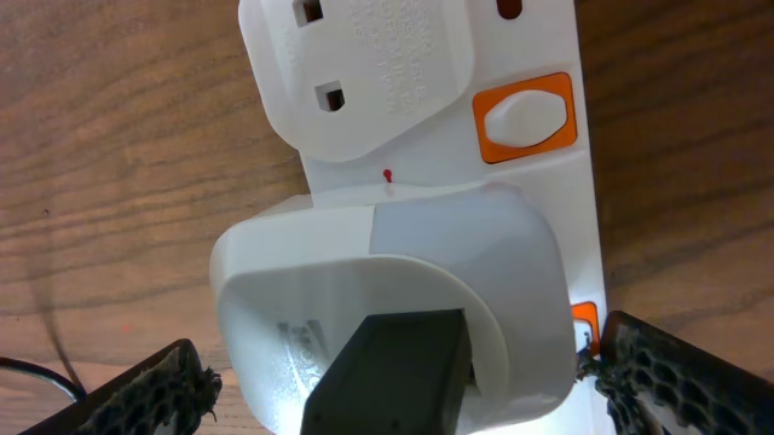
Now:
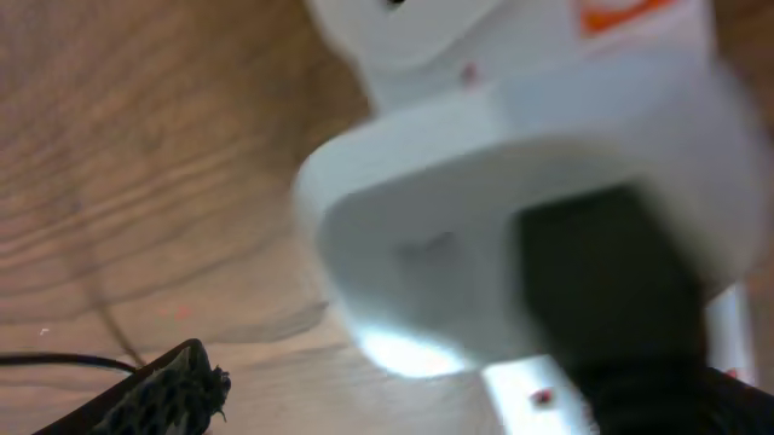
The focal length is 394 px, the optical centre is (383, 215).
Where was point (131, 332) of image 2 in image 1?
[73, 339]
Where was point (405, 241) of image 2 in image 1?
[287, 320]
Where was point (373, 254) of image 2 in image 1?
[261, 325]
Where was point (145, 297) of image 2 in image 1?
[94, 308]
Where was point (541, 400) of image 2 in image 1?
out of view
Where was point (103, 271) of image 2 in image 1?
[59, 276]
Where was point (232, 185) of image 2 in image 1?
[191, 221]
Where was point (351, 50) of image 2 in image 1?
[291, 138]
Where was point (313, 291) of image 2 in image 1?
hidden
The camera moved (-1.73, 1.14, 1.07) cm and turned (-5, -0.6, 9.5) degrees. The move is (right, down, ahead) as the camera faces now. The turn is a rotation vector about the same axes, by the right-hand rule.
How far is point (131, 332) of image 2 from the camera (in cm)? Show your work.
Same point in image 1: (73, 339)
Lens distortion: small
Corrected for the turn = (73, 339) rotated by (5, 0.6, -9.5) degrees = (109, 348)
Shift in x = 109 - 131 = -22 px
Pixels from centre = 109 - 383 = -274 px
Depth = (focal length * move right - pixels from centre * move ahead) / shift = (394 * (-1.73) - (-274) * 1.07) / (-22) = (-681.62 - (-293.18)) / (-22) = -388.44 / (-22) = 17.7 cm
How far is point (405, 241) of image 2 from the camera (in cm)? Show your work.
Same point in image 1: (287, 320)
Lens distortion: small
Corrected for the turn = (287, 320) rotated by (5, 0.6, -9.5) degrees = (309, 297)
Shift in x = 309 - 405 = -96 px
Pixels from centre = 309 - 383 = -74 px
Depth = (focal length * move right - pixels from centre * move ahead) / shift = (394 * (-1.73) - (-74) * 1.07) / (-96) = (-681.62 - (-79.18)) / (-96) = -602.44 / (-96) = 6.3 cm
